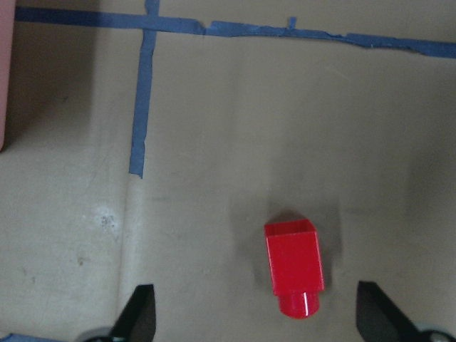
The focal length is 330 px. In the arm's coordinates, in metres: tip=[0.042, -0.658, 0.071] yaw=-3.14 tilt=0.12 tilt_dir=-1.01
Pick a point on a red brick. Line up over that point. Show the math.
Red brick: pixel (293, 267)
Going straight down, the gripper lands at: (253, 252)
Error right in the picture ≈ 0.024 m
Error up in the picture ≈ -0.001 m
Picture right, in the arm's axes = (cos(yaw), sin(yaw)) = (cos(-3.14), sin(-3.14)) = (-1.000, -0.002)
Picture up, in the arm's axes = (-sin(yaw), cos(yaw)) = (0.002, -1.000)
Move = error right × picture right + error up × picture up = 0.024 × (-1.000, -0.002) + (-0.001) × (0.002, -1.000) = (-0.024, 0.001) m
New position = tip + move = (0.042, -0.658) + (-0.024, 0.001) = (0.018, -0.657) m
Distance to move = √((-0.024)² + 0.001²) = 0.024 m
Lined up already (within 0.02 m)? 0.024 ≥ 0.02, so no
